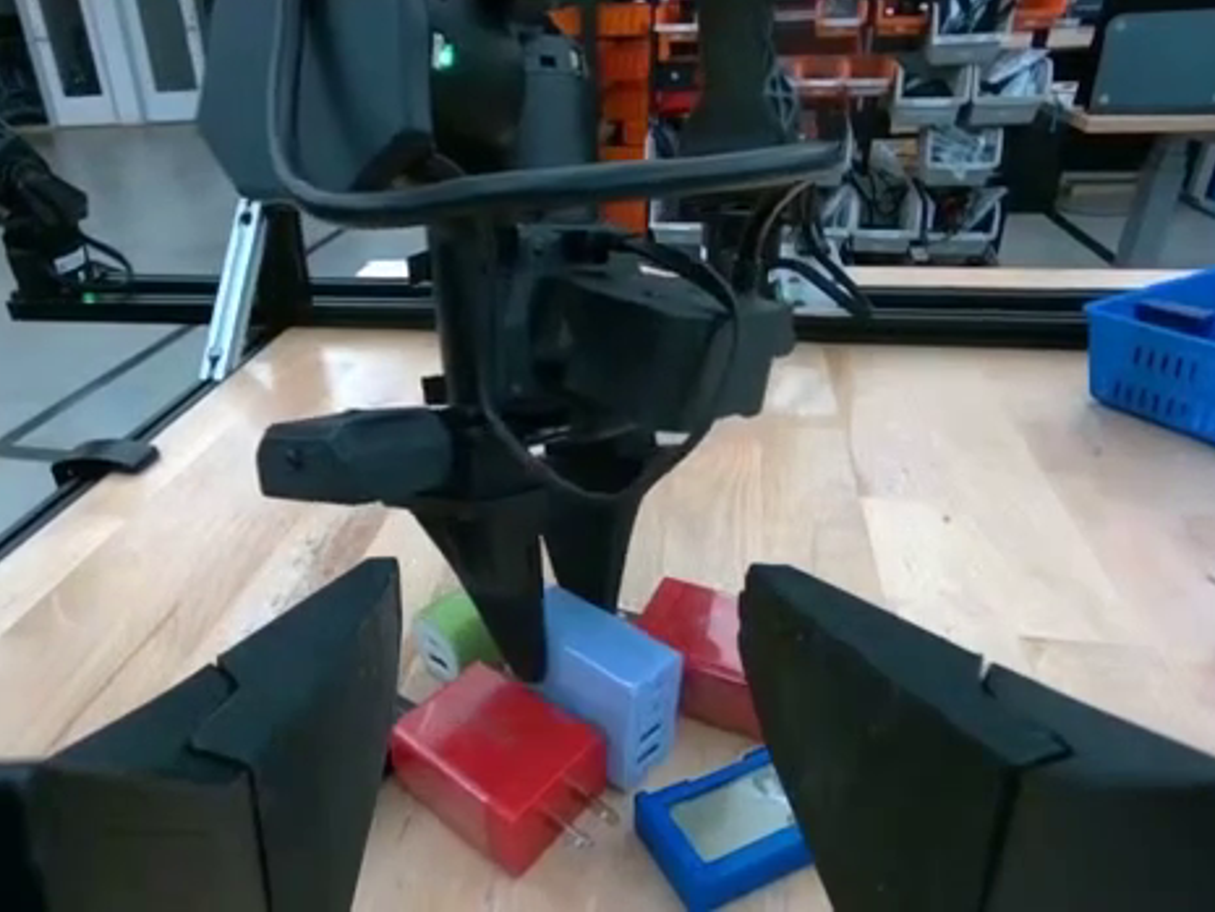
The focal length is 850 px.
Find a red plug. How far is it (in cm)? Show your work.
Location: (495, 756)
Edge pixels: (429, 698), (571, 821)
Size in the image = √((571 − 429)² + (821 − 698)²) = 188 px
True size ≈ 6.0 cm
Depth = focal length × true size ÷ size in the image = 850 × 6.0 ÷ 188 = 27.1 cm
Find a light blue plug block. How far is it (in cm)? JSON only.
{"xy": [617, 672], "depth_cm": 26.9}
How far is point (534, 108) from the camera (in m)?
0.253
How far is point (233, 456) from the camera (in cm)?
50.8
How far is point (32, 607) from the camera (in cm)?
39.0
